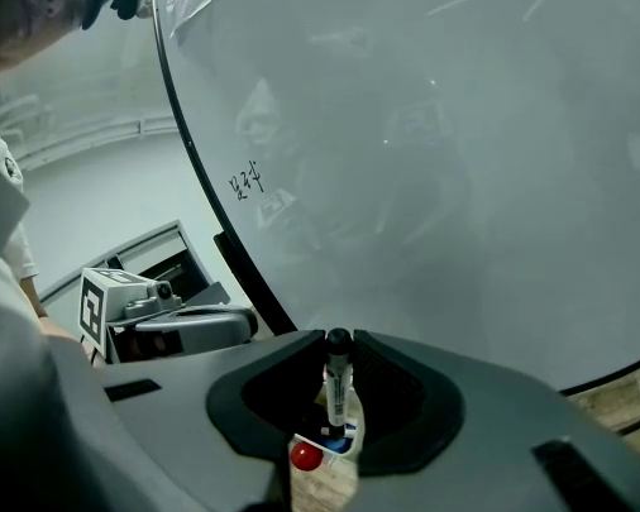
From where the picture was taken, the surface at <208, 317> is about 15 centimetres away.
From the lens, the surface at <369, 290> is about 16 centimetres away.
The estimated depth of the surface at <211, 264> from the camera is 205 centimetres.
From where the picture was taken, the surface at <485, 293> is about 10 centimetres away.
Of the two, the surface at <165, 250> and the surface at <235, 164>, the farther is the surface at <165, 250>.
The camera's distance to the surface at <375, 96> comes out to 9 centimetres.
